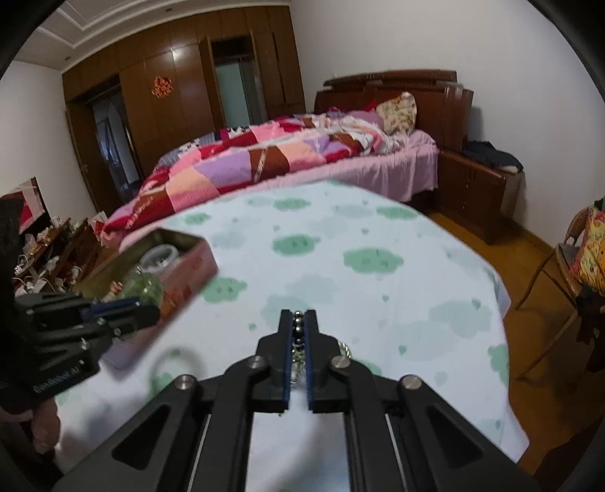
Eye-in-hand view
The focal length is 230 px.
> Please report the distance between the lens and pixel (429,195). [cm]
The depth is 139.6 centimeters.
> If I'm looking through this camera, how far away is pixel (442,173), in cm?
I'd estimate 124.2 centimeters.
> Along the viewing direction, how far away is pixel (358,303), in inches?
Around 8.7 inches.
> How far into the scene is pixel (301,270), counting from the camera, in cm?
Looks like 27.6 centimeters.
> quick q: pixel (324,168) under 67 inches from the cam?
yep
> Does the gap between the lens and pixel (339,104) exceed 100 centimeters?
yep
